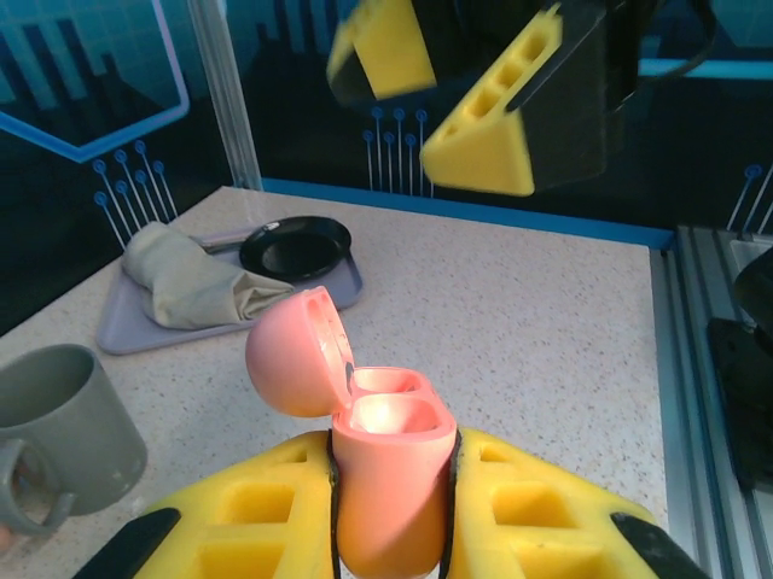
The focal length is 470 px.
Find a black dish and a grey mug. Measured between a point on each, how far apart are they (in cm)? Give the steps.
Black dish: at (297, 247), depth ≈ 64.4 cm
Grey mug: at (54, 422), depth ≈ 30.9 cm
Offset in the image plane ≈ 17.6 cm
Depth offset = 64.4 − 30.9 = 33.5 cm
Straight-line distance = √(offset in the image plane² + depth offset²) = √(17.6² + 33.5²) = 37.8 cm
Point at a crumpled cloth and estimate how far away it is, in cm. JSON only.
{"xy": [187, 284], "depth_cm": 56.3}
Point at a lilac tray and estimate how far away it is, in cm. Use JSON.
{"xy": [121, 331], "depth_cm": 54.0}
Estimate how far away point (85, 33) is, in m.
0.583
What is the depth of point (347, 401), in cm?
7.7
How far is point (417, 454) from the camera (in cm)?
7.0
